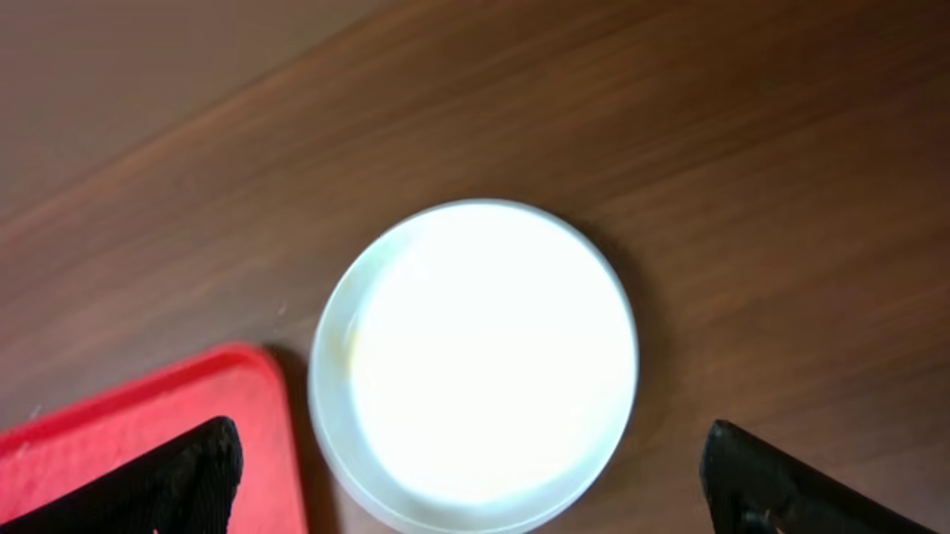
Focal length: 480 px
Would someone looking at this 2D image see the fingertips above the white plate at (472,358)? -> No.
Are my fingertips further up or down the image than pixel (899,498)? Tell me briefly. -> In the image, the fingertips appear further up.
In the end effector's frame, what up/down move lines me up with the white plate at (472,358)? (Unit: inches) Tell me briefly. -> Go 3.8 in down.
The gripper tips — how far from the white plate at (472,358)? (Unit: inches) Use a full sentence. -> The straight-line distance between the gripper tips and the white plate at (472,358) is 7.6 in.
